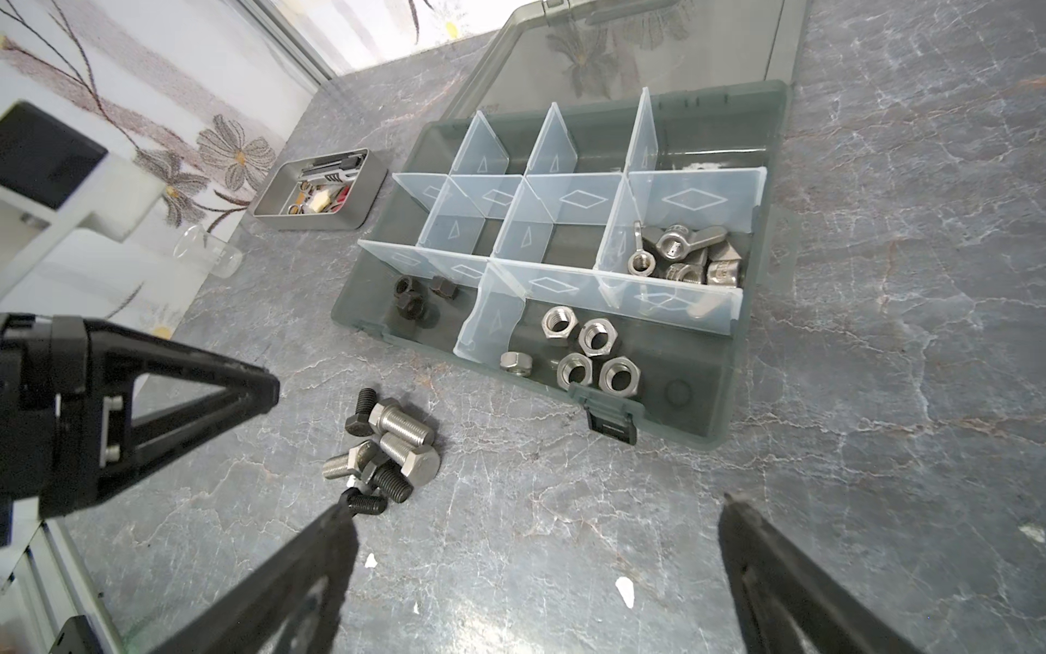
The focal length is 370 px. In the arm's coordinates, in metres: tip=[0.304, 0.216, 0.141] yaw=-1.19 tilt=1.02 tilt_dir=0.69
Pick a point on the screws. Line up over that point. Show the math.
Screws: at (395, 441)
Spot straight below the gripper: (639, 530)
Gap right in the picture ≈ -0.169 m
Gap up in the picture ≈ 0.052 m
Picture right, in the arm's axes = (cos(yaw), sin(yaw)) = (cos(-1.19), sin(-1.19)) = (0.372, -0.928)
Picture up, in the arm's axes = (-sin(yaw), cos(yaw)) = (0.928, 0.372)
Move = gap right * picture right + gap up * picture up = -0.169 * (0.372, -0.928) + 0.052 * (0.928, 0.372) = (-0.015, 0.176) m
Goal = tip + move = (0.304, 0.216) + (-0.015, 0.176) = (0.289, 0.392) m
Distance to move = sqrt((-0.015)^2 + 0.176^2) = 0.177 m
Lined up before the move (within 0.02 m)? 0.177 >= 0.02, so no
